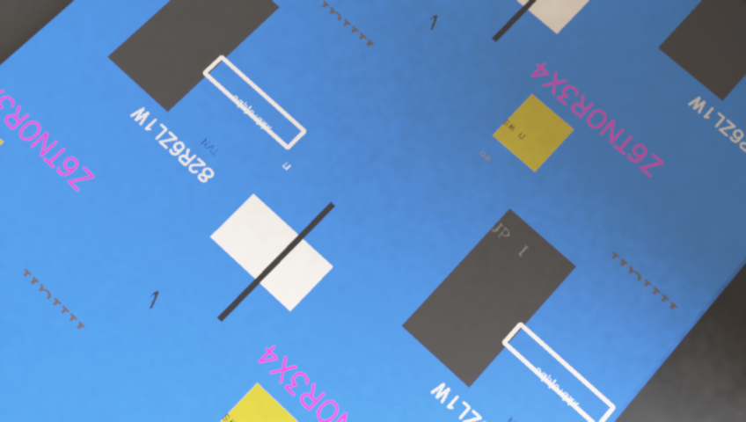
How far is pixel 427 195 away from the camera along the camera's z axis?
236 millimetres

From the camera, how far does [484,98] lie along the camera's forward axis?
0.243m

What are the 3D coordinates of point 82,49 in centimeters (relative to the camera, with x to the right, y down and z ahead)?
(-6.7, -3.7, 24.1)

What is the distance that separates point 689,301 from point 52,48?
6.14 inches

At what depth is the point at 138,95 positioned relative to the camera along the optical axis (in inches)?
9.39

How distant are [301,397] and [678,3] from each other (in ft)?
0.429

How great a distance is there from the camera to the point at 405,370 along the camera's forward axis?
0.737ft

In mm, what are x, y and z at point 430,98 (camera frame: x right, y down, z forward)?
(13, -26, 242)

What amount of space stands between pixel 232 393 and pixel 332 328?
0.025 metres

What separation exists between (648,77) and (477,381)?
0.084 m

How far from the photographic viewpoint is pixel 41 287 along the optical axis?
0.225 metres

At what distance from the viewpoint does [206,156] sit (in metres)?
0.235

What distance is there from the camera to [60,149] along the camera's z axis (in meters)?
0.234

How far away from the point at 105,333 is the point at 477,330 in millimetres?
80

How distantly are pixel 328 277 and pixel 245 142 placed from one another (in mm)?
37

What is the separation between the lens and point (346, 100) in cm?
24.1

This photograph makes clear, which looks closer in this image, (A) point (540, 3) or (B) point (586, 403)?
(B) point (586, 403)

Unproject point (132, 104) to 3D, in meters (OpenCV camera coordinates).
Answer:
(-0.055, -0.024, 0.238)

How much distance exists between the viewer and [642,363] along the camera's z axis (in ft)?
0.748
